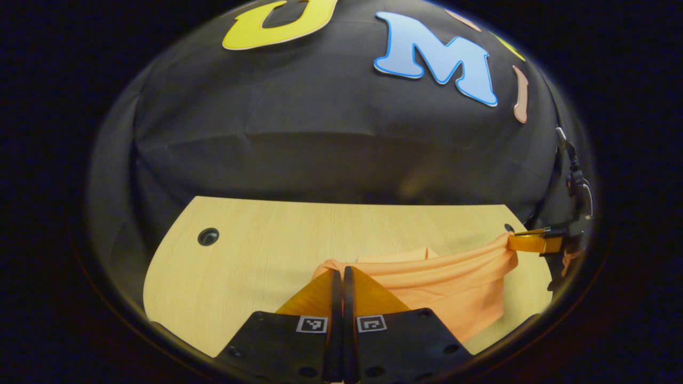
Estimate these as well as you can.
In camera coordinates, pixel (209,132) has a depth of 323mm.
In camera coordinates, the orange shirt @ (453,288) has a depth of 199mm.
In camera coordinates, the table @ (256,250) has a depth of 301mm.
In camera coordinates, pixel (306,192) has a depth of 445mm.
